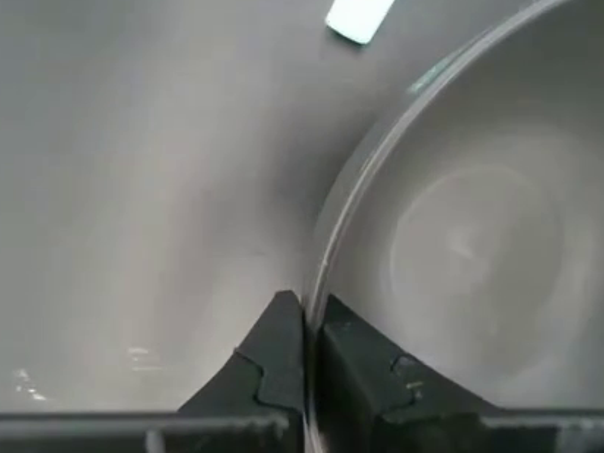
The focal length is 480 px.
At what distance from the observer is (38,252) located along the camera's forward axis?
0.727 feet

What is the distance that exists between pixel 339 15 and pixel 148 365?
0.19 meters

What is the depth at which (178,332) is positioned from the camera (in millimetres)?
227

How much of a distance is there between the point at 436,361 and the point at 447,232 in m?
0.04

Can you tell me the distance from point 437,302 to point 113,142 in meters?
0.16

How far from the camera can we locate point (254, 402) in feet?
0.19

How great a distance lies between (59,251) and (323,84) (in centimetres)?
14.8

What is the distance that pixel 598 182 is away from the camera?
151 mm

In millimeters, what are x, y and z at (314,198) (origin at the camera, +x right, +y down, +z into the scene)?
(5, -13, 220)

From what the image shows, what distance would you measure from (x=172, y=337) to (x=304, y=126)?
11.9 cm

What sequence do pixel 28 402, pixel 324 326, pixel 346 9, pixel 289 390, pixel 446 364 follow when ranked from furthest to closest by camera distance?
pixel 28 402
pixel 346 9
pixel 446 364
pixel 324 326
pixel 289 390

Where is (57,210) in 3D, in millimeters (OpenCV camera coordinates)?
(-118, -8, 219)

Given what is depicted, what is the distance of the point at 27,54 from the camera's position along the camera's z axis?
0.21m

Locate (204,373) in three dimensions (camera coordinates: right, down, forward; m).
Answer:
(-0.048, 0.072, 0.229)

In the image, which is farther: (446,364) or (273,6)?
(273,6)

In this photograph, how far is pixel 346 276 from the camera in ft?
0.44

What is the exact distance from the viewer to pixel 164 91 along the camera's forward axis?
0.21 meters

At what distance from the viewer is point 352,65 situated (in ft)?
0.70

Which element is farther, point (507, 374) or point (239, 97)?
point (239, 97)

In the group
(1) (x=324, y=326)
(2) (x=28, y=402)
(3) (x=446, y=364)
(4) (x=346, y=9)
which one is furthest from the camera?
(2) (x=28, y=402)

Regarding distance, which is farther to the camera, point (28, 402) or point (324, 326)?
point (28, 402)

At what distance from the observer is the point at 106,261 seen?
22.3cm

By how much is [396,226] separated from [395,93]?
0.300 ft
